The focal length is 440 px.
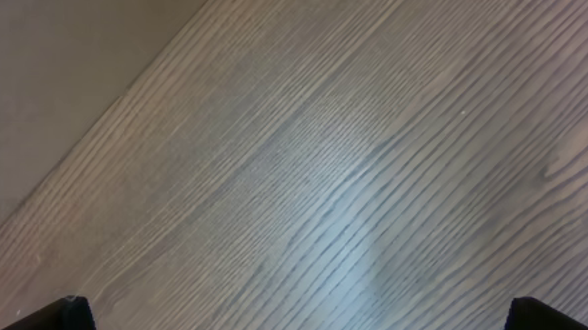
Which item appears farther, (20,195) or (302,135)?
(20,195)

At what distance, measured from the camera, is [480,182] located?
396mm

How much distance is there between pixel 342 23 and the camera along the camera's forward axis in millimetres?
449

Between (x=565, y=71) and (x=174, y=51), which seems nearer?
(x=565, y=71)

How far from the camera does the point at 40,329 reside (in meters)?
0.077

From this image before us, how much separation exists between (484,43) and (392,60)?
0.285ft

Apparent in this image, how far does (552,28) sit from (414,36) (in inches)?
4.84

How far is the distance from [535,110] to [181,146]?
1.160 ft

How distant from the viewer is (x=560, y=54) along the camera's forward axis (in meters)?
0.394

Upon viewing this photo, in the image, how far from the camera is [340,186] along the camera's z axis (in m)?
0.426

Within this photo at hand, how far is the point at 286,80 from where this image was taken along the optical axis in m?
0.456

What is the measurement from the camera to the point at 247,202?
1.467ft

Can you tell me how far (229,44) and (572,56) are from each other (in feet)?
1.107

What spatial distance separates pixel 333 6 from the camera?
0.455 metres

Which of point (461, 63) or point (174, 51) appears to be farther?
point (174, 51)

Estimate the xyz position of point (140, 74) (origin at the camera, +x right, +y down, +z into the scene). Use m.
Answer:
(-0.178, -0.105, 0.500)

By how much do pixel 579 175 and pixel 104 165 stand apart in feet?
1.577

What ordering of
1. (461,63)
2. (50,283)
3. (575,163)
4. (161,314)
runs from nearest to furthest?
(575,163) < (461,63) < (161,314) < (50,283)

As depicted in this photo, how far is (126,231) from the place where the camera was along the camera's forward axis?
1.564ft

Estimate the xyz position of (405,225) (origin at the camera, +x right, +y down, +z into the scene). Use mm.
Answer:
(104, 56, 407)

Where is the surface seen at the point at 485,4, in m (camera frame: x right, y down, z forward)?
(0.185, -0.155, 0.416)

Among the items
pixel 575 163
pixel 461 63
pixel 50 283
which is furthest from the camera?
pixel 50 283

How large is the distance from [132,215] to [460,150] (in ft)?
1.141
